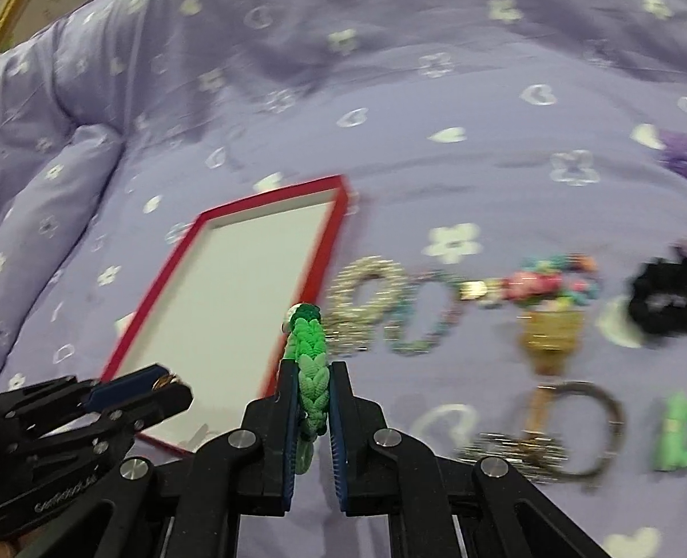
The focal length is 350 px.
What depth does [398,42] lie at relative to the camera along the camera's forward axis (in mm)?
421

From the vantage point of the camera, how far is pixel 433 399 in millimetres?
198

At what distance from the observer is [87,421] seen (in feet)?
0.705

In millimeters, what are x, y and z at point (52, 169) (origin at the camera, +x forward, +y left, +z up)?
(562, 645, 251)

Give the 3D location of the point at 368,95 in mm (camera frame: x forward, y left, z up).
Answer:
(442, -40, 254)

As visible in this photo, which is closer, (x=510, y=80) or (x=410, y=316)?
(x=410, y=316)

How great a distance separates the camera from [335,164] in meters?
0.404

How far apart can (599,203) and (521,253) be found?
0.094m

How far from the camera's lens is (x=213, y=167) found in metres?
0.520

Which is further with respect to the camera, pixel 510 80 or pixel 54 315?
pixel 54 315

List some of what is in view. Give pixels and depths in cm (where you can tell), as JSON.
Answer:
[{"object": "pastel bead bracelet", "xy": [427, 321]}, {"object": "black scrunchie", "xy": [672, 304]}, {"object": "green braided bracelet", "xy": [309, 362]}, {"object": "pearl bracelet", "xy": [368, 293]}, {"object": "watch", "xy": [582, 425], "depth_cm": 15.1}, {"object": "green clip", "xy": [682, 436]}]

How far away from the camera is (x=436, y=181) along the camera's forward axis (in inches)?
12.56

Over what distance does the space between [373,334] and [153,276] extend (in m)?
0.316

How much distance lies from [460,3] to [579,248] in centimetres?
38.9

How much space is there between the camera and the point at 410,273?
0.270m

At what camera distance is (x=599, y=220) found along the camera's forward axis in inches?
8.84

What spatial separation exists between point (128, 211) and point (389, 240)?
523mm

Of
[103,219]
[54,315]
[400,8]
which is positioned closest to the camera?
[400,8]
